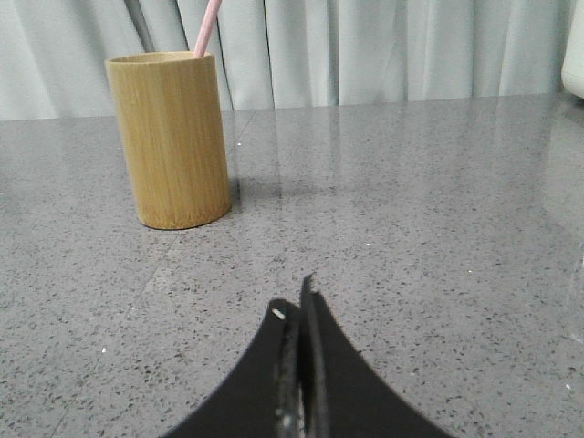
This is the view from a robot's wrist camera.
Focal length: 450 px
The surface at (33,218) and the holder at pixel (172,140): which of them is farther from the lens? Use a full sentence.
Comparing how far the surface at (33,218) and the holder at pixel (172,140) are from the camera, the farther is the surface at (33,218).
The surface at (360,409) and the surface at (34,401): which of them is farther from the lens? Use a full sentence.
Comparing how far the surface at (360,409) and the surface at (34,401) are from the camera, the farther is the surface at (34,401).
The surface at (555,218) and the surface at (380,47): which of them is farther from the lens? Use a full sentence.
Comparing how far the surface at (555,218) and the surface at (380,47) are from the camera, the farther is the surface at (380,47).
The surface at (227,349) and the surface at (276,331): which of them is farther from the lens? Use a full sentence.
Comparing how far the surface at (227,349) and the surface at (276,331) are from the camera, the farther is the surface at (227,349).
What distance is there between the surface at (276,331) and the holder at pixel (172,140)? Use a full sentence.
Between the surface at (276,331) and the holder at pixel (172,140), the distance is 0.266m.
